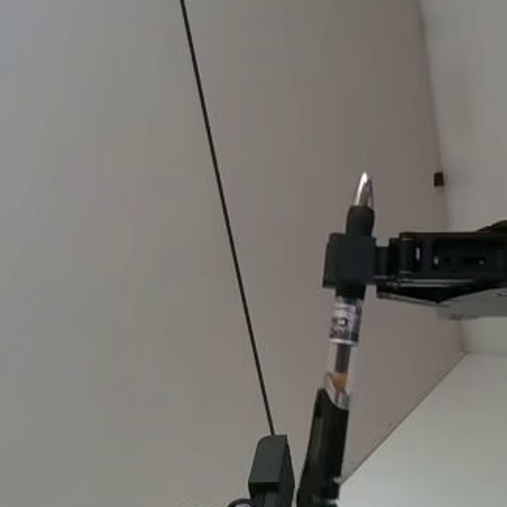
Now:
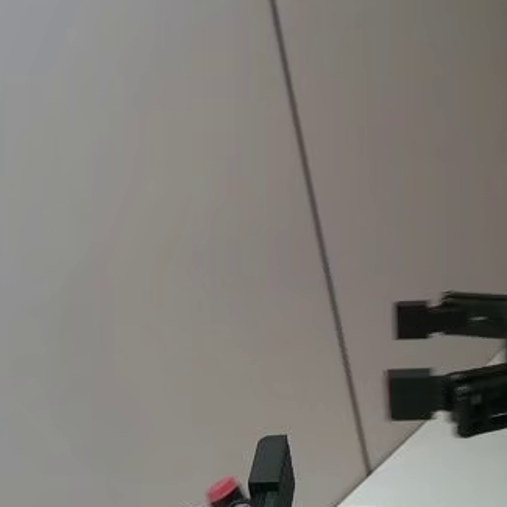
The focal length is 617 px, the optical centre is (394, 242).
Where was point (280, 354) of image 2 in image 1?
[201, 415]
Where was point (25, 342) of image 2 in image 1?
out of view
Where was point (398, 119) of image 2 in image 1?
[321, 174]
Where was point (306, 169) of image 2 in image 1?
[228, 226]
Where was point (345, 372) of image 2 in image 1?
[269, 429]
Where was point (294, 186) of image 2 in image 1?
[215, 243]
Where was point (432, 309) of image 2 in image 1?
moved
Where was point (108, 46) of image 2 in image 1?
[22, 107]
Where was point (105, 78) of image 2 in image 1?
[18, 140]
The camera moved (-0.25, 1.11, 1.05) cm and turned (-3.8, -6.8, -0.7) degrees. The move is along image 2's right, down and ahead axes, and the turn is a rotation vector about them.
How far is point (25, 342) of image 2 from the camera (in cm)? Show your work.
Same point in image 1: out of view, so can't triangulate
Depth ≈ 31.5 cm
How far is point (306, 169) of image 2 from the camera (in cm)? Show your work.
Same point in image 1: (228, 226)
Lens distortion: small
Without the rotation = (228, 226) rotated by (3.8, 6.8, 0.7) degrees = (304, 184)
Parallax in y = 184 − 169 = 15 px
Pixels from centre = 184 − 242 = -58 px
Depth = (focal length × move down − pixels from centre × move ahead) ÷ parallax = (617 × 1.11 − (-58) × 1.05) ÷ 15 = (684.87 − (-60.9)) ÷ 15 = 745.77 ÷ 15 = 49.7 cm
